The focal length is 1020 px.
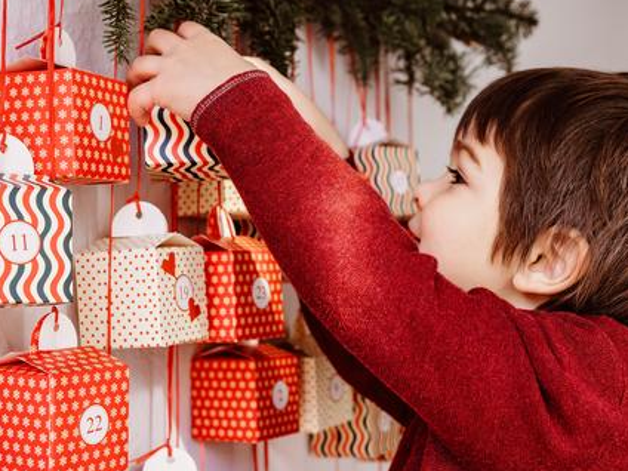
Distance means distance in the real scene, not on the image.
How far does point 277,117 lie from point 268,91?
0.02 meters

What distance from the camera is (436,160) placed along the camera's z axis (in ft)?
4.00

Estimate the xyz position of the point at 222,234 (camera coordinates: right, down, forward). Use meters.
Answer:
(-0.06, 0.00, 0.71)

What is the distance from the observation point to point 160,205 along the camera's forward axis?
28.5 inches

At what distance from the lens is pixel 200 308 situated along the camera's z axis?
667mm

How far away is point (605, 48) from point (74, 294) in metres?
1.39

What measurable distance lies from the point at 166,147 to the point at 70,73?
90mm

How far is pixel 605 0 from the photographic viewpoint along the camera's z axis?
5.90 feet

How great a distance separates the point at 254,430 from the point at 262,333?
7 centimetres

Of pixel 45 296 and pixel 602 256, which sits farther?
pixel 602 256

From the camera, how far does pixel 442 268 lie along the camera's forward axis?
72 cm

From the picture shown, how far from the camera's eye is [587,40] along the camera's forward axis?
5.58 ft

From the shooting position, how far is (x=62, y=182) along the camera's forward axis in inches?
24.3

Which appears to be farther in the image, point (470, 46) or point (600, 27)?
point (600, 27)

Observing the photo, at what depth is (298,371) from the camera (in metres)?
0.78

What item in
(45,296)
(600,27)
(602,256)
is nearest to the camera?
(45,296)

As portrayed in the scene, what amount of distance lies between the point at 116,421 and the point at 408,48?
0.47 meters

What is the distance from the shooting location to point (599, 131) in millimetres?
677

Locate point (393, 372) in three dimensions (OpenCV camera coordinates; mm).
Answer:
(44, 76, 562)

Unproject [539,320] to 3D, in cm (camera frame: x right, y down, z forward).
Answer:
(14, 5, 63)

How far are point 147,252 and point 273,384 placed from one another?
0.54ft

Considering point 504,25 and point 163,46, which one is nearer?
point 163,46

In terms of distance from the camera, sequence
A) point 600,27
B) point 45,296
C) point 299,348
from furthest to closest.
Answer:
point 600,27 > point 299,348 > point 45,296
